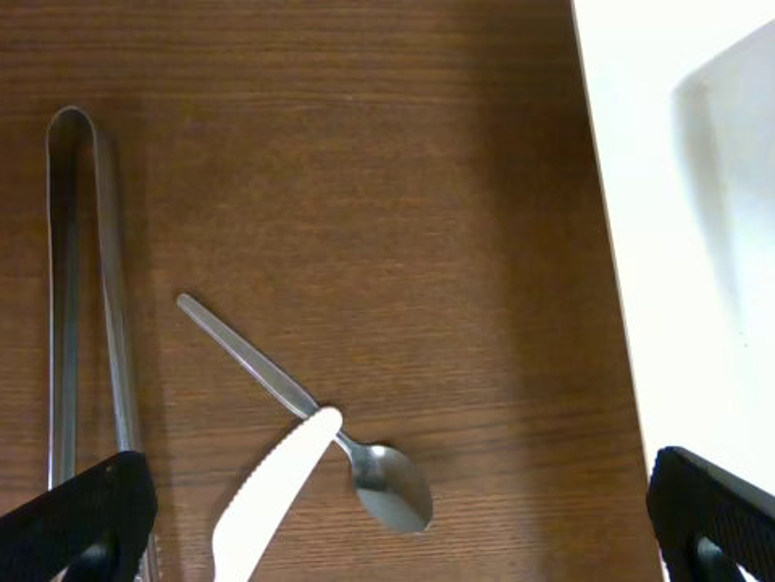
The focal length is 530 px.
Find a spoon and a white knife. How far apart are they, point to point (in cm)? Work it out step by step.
Spoon: pixel (391, 485), depth ≈ 21.3 cm
White knife: pixel (251, 518), depth ≈ 21.7 cm
Offset in the image plane ≈ 6.0 cm
Depth offset = 21.7 − 21.3 = 0.4 cm
Straight-line distance = √(offset in the image plane² + depth offset²) = √(6.0² + 0.4²) = 6.0 cm
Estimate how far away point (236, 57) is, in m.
0.238
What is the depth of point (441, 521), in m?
0.224
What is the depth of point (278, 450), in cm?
22.0
